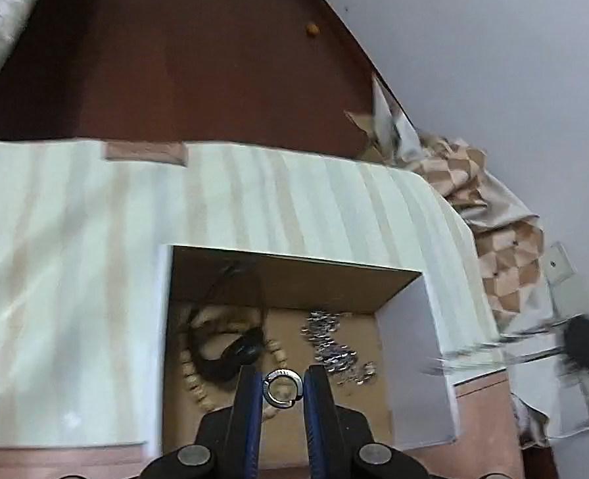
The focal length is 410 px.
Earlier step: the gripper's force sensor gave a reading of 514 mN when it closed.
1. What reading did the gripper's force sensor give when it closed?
514 mN
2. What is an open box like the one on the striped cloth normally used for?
Holding or storing items
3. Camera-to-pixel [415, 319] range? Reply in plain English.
10.9 inches or so.
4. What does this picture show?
A gripper holds a small silver ring above an open box containing a beaded loop, a dark looped item and a silvery chain-like item, on a pale striped cloth.
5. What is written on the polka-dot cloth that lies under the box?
The cloth is striped, not polka-dot, and no writing is visible on it.
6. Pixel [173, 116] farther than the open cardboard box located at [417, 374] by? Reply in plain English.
It's 30.2 inches farther away.
